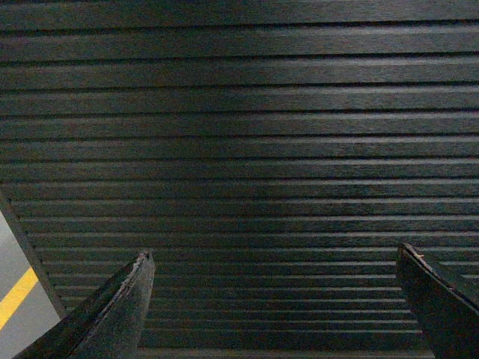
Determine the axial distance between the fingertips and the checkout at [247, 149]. 19.0 cm
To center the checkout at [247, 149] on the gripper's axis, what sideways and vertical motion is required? 0.7 cm left, then 4.7 cm down
